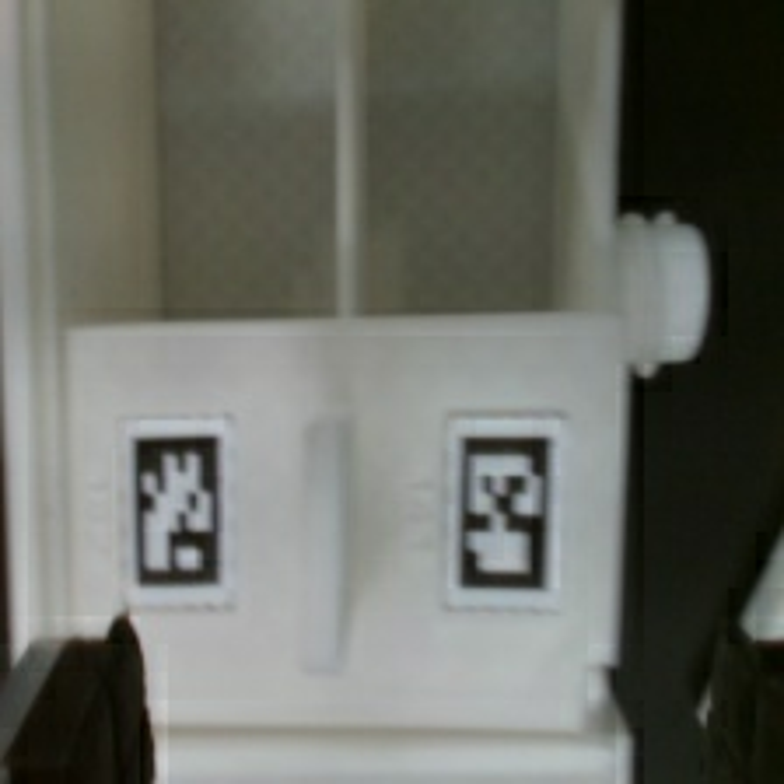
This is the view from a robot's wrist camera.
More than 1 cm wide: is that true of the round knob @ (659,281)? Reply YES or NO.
YES
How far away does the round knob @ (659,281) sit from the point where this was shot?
The depth is 5.3 in.
